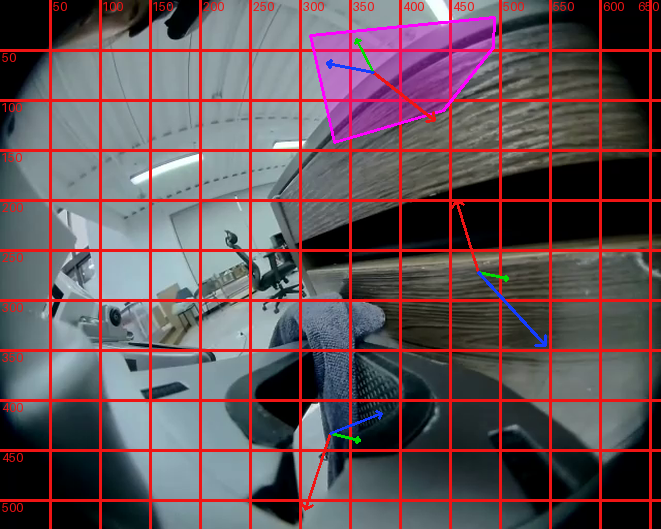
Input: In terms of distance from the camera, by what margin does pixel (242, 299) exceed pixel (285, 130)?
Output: Close to 0.66 metres.
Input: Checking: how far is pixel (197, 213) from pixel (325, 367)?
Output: About 4.54 metres.
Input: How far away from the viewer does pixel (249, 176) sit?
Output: 3.58 metres from the camera.
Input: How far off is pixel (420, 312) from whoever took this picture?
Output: The depth is 0.08 metres.
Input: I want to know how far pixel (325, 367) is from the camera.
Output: 0.08 metres from the camera.
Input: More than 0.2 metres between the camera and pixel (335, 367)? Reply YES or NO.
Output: NO
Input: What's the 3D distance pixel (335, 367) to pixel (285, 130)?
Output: They're about 3.66 metres apart.
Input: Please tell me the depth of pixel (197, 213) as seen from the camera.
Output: Depth: 3.01 metres.
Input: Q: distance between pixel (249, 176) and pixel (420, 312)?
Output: Close to 4.79 metres.
